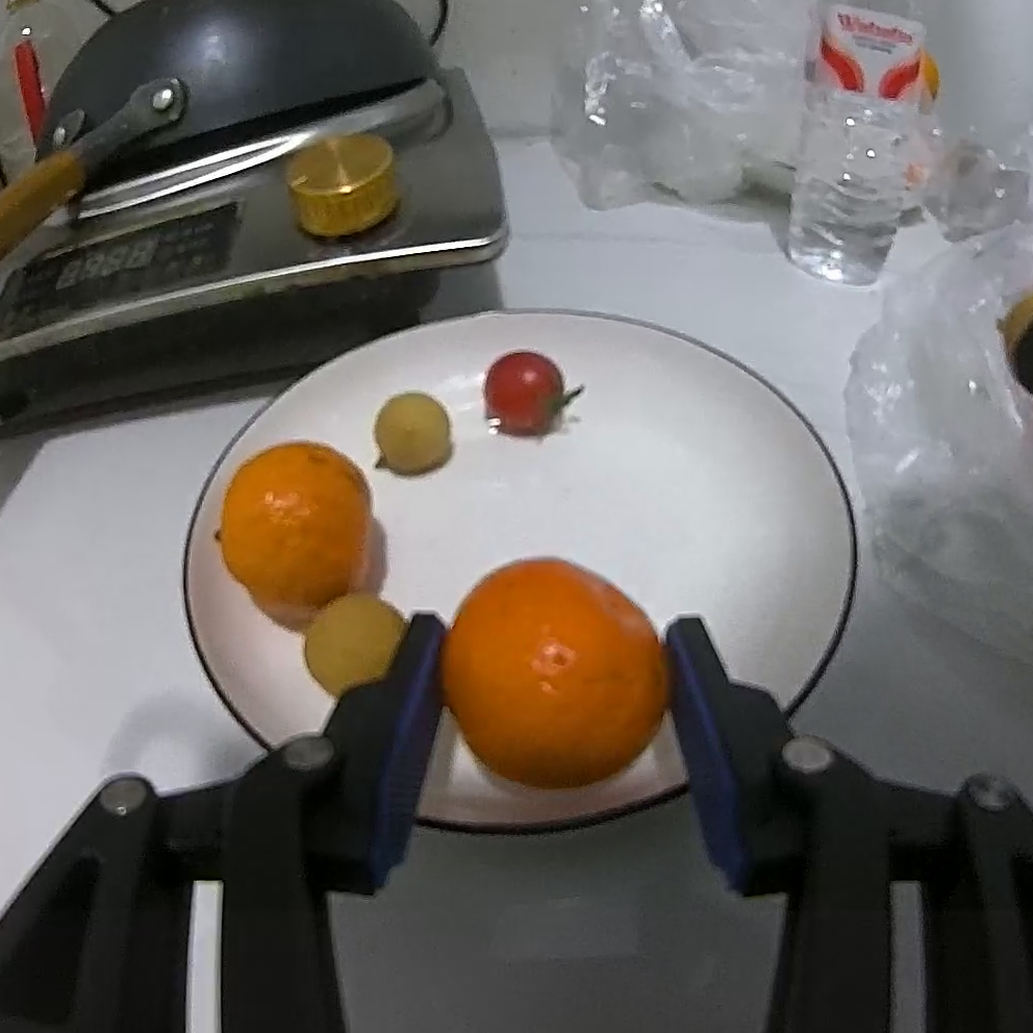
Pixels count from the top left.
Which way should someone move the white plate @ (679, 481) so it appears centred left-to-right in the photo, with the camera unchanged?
left
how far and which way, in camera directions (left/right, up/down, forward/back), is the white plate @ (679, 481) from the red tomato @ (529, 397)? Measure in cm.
right: 4.7 centimeters, down: 2.7 centimeters and back: 0.5 centimeters
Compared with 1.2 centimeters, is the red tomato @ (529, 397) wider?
yes
